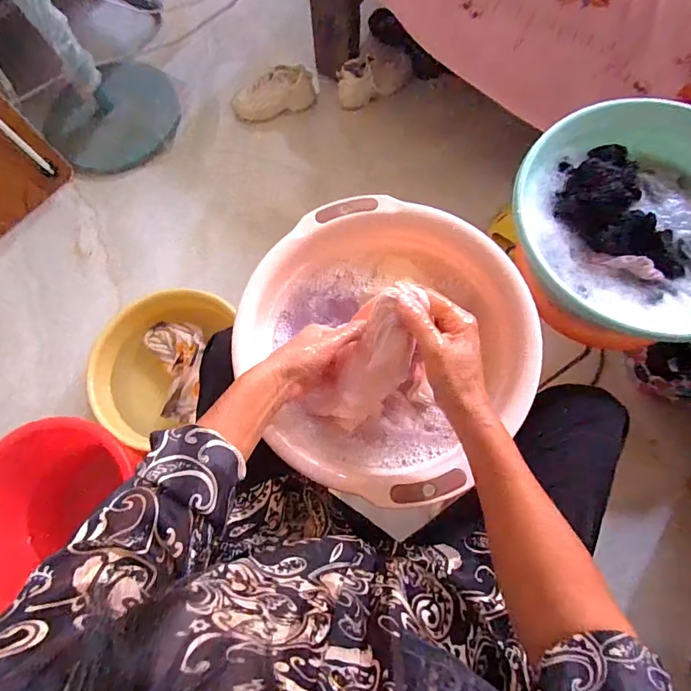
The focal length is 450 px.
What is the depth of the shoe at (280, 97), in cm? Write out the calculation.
Opposite edges: (231, 105), (318, 81)
Physical size across the view ≈ 26.4 cm
Apparent size = √((318 - 231)² + (105 - 81)²) = 90 px
Depth = focal length × physical size / apparent size = 450 × 26.4 / 90 = 132.0 cm
